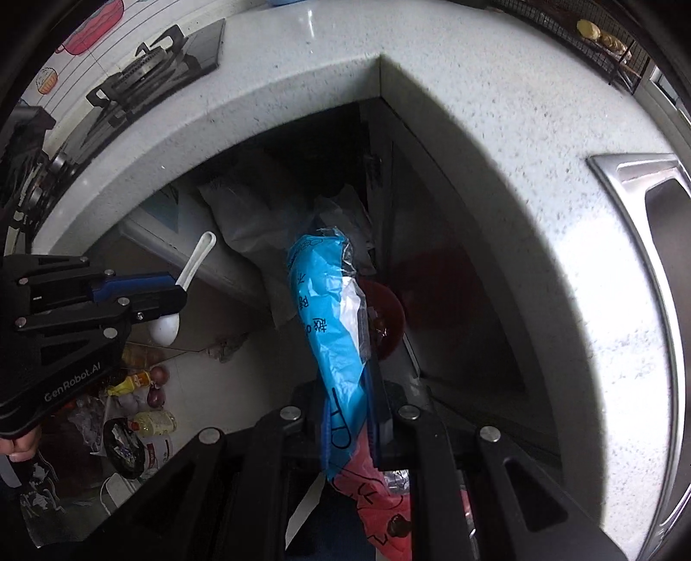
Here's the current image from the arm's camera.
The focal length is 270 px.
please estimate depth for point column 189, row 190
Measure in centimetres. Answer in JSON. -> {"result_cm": 44.6}
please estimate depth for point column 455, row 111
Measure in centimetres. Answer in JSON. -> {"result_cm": 10.3}
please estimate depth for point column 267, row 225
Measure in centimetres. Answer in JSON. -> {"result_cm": 47.8}
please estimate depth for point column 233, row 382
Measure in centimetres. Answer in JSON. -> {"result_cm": 85.0}
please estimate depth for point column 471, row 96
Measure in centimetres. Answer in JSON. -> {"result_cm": 9.8}
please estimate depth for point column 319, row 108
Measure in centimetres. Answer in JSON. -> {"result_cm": 18.5}
